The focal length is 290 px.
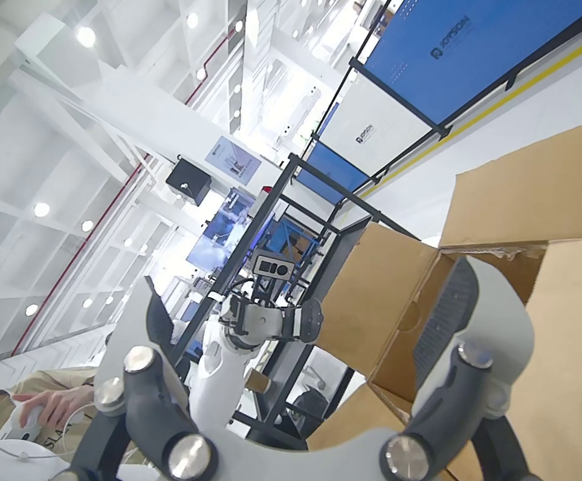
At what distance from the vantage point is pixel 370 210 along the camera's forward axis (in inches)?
39.90

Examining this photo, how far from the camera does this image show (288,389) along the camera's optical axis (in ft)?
2.832

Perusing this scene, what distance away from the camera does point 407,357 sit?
1.390 feet

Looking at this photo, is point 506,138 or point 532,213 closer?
point 532,213

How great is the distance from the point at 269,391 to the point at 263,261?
69.3 centimetres

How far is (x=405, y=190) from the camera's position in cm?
291.8

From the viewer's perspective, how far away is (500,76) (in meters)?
2.134

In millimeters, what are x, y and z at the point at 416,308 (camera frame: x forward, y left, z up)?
(429, -186, -108)

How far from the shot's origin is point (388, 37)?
7.759 ft

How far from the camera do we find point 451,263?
1.412 feet

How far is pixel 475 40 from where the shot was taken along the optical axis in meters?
2.018

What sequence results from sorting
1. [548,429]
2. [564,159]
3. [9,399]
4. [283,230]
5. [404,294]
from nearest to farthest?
[548,429]
[564,159]
[404,294]
[9,399]
[283,230]

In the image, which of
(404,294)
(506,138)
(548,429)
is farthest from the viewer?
(506,138)

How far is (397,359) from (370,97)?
3.116m

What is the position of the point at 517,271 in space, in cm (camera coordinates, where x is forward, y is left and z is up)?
(34.0, -28.1, -4.1)

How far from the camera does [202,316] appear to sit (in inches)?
31.37

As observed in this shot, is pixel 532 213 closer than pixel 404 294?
Yes

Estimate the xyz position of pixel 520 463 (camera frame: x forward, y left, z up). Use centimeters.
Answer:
(6.7, -5.9, -5.8)

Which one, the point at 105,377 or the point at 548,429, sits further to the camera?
the point at 548,429

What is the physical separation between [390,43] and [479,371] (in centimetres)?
298.8

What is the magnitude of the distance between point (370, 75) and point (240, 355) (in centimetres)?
302.4

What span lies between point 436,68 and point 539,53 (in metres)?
0.764

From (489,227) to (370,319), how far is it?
21.3 centimetres
